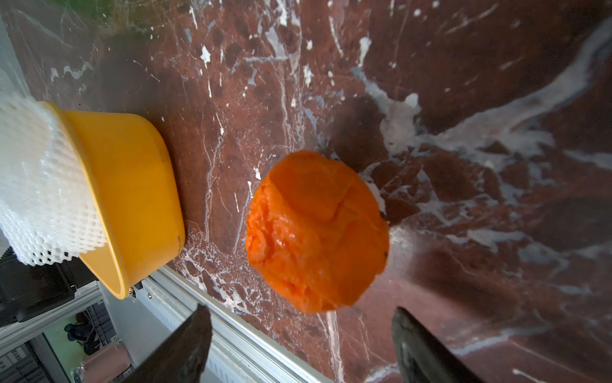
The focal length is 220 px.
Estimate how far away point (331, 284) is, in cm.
7.1
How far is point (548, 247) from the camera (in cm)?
7.8
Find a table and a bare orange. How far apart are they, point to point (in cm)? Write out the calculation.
Table: at (463, 99), depth ~ 8.0 cm
Bare orange: at (317, 232), depth ~ 7.1 cm
Offset in the image plane ~ 7.1 cm
Depth offset = 8.0 - 7.1 = 0.9 cm
Distance = sqrt(offset in the image plane**2 + depth offset**2) = sqrt(7.1**2 + 0.9**2) = 7.2 cm
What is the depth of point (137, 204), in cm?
17.5
